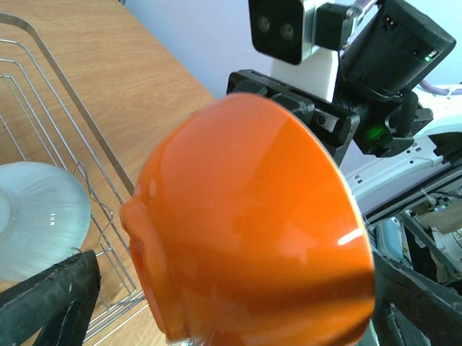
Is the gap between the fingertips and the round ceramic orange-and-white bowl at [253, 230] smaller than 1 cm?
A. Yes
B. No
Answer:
B. No
